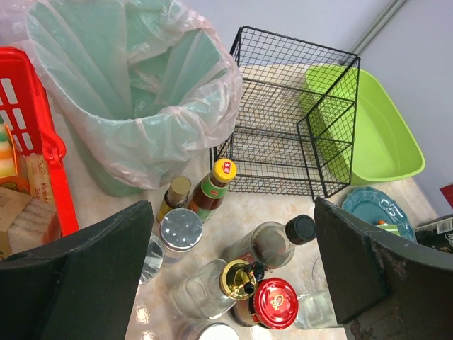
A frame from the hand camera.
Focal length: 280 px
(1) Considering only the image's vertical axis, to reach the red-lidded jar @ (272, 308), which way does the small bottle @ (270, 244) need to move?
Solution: down
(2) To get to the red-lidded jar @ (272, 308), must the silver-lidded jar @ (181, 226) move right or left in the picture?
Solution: right
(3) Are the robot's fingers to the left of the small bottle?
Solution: yes
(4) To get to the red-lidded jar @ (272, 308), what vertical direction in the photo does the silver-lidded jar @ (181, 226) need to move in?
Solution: down
